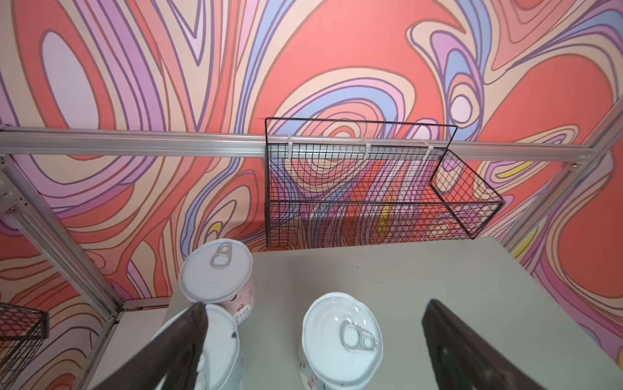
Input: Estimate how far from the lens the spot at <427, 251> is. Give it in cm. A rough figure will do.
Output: 37 cm or so.
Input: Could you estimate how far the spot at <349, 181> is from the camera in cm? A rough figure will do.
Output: The depth is 52 cm.
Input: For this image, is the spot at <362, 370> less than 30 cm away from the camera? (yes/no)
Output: yes
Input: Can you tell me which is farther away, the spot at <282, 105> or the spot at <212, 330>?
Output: It would be the spot at <282, 105>.
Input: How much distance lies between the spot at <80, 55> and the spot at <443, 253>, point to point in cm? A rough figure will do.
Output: 63 cm
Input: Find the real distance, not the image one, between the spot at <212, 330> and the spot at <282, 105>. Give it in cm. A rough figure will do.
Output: roughly 34 cm
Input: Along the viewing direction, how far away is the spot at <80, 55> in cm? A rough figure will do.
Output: 32 cm.
